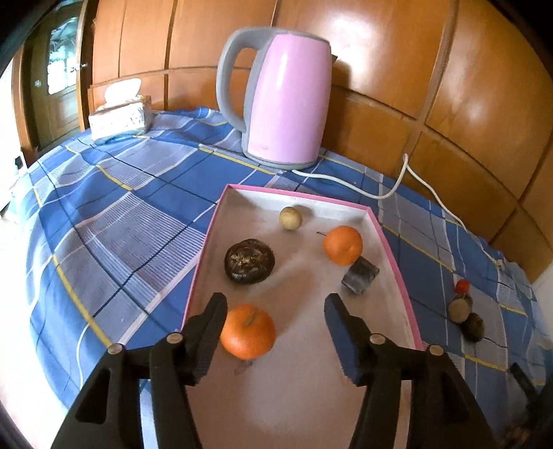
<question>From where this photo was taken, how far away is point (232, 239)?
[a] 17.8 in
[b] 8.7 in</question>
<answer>b</answer>
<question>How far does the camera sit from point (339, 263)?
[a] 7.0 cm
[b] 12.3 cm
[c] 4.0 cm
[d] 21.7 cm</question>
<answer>d</answer>
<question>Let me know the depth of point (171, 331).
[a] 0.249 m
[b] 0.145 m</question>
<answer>b</answer>
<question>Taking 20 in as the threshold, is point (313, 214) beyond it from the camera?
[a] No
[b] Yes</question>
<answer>a</answer>
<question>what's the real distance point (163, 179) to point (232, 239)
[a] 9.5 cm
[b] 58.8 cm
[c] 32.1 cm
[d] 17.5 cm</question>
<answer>d</answer>
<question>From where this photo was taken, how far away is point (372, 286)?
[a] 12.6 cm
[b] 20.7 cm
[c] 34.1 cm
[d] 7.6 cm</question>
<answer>b</answer>
